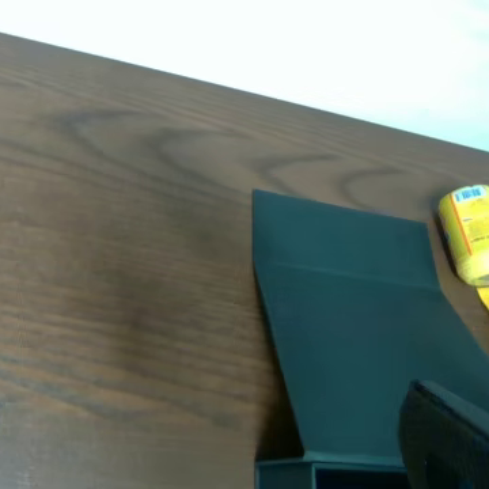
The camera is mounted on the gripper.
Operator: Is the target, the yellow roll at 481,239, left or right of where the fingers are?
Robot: Right
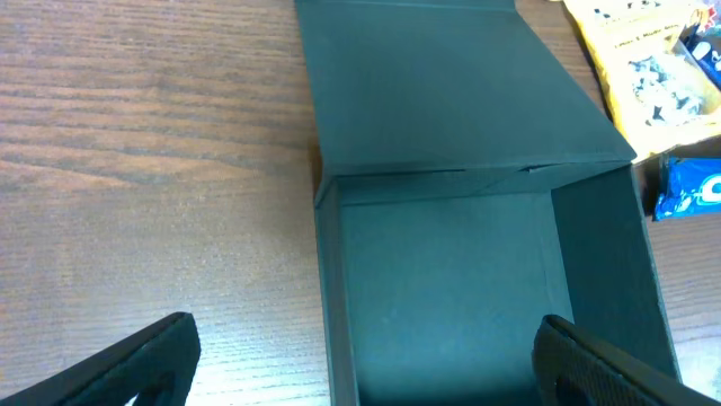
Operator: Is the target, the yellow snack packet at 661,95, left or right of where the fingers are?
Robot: Right
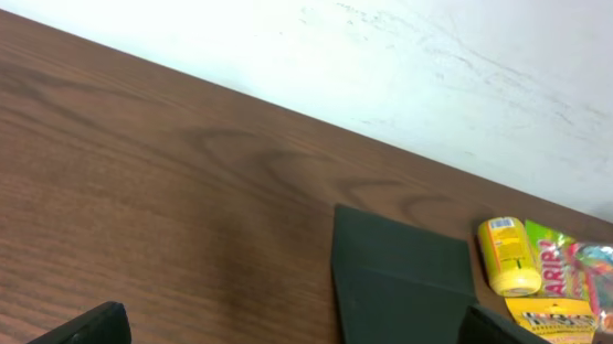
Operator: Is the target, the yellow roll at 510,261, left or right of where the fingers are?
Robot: Right
